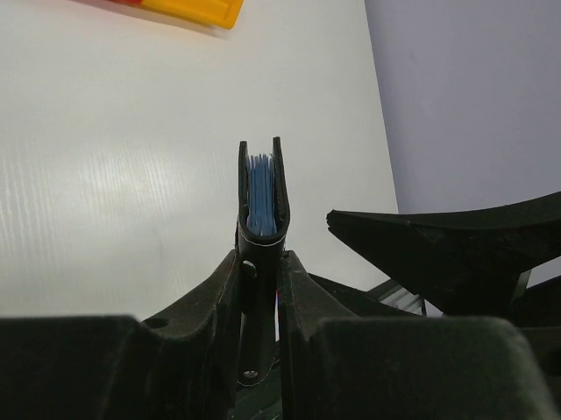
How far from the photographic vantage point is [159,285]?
1.238ft

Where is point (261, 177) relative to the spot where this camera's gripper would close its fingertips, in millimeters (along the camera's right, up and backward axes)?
(-2, 34, 11)

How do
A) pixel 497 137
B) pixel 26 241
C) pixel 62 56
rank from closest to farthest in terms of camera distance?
pixel 26 241, pixel 62 56, pixel 497 137

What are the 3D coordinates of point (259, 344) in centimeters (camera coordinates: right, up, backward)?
(-0.9, -5.1, -13.5)

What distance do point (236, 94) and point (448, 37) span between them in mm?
465

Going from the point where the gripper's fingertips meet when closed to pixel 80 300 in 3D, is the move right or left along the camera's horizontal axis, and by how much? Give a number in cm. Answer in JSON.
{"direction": "left", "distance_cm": 18.6}

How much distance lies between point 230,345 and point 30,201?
0.307m

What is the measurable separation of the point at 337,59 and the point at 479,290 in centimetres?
60.1

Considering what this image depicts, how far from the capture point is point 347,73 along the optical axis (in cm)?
67.4

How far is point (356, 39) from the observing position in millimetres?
709

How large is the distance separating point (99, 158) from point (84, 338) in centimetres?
36.3

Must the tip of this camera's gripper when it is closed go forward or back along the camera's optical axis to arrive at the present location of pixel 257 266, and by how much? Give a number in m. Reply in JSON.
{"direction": "back", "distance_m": 0.028}

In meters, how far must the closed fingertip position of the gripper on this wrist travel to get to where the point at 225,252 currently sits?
0.301

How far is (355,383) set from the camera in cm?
3.0

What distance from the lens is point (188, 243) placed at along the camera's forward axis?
1.333 feet

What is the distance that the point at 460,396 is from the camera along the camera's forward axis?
0.029 meters

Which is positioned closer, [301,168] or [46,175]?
[46,175]

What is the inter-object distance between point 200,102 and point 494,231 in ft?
1.263

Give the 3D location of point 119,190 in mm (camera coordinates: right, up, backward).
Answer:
(-171, 25, -358)

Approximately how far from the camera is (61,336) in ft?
0.107

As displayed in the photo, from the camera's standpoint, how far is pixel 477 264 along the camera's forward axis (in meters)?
0.146

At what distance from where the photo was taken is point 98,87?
35.2 cm

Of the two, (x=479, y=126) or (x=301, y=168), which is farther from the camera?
(x=479, y=126)

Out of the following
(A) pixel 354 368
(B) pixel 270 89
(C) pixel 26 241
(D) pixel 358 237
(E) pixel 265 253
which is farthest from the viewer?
(B) pixel 270 89

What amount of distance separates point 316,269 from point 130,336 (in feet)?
1.747

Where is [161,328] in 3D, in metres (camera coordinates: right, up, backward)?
(-0.024, -0.023, -0.068)

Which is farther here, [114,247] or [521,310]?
[114,247]
